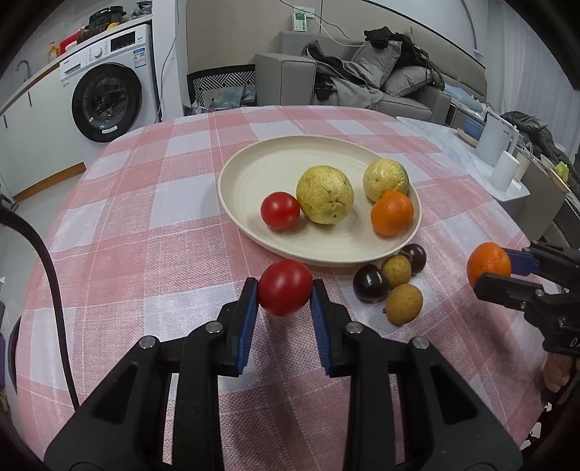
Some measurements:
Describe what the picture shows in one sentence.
A black gripper holds a small round red item above a checked tablecloth, near a plate of fruit, while another gripper at the right holds an orange item and a washing machine and sofa stand in the background.
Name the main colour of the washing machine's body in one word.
White
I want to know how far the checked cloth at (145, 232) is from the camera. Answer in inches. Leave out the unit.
7.2
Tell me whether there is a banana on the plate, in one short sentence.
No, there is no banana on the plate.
